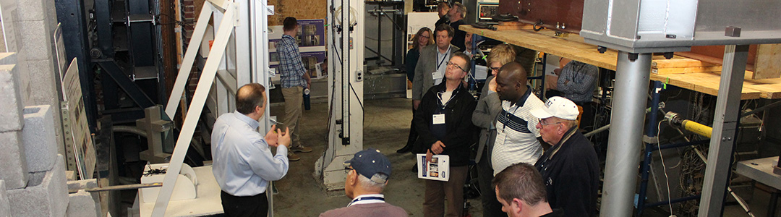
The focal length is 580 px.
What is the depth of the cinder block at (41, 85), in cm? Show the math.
Edge pixels: (38, 60), (44, 104)
Physical size ≈ 24.9 cm
Size in the image = √((44 - 38)² + (104 - 60)²) = 44 px
Distance from the camera = focal length × physical size / size in the image = 580 × 24.9 / 44 = 328.2 cm
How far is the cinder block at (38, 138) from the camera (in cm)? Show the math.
Edge pixels: (36, 105), (44, 171)
Physical size ≈ 23.6 cm
Size in the image = √((44 - 36)² + (171 - 105)²) = 66 px
Distance from the camera = focal length × physical size / size in the image = 580 × 23.6 / 66 = 207.4 cm
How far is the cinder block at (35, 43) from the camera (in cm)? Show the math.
Edge pixels: (35, 19), (35, 60)
Physical size ≈ 22.2 cm
Size in the image = 60 - 19 = 41 px
Distance from the camera = focal length × physical size / size in the image = 580 × 22.2 / 41 = 314.0 cm
